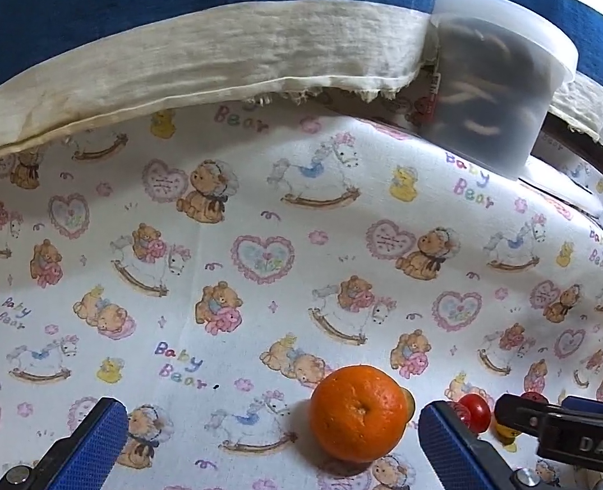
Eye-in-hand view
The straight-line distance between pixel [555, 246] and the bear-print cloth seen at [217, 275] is 22.5 centimetres.
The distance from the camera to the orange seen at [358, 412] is 14.2 centimetres.
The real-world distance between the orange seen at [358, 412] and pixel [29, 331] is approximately 20.6 centimetres.
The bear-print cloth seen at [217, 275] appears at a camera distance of 20.6 centimetres.
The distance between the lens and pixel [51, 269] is 19.6 centimetres.
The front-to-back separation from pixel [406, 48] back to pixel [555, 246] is 3.0 centimetres.
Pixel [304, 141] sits 17.2 centimetres from the camera.
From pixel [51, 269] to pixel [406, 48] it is 26.2 centimetres.
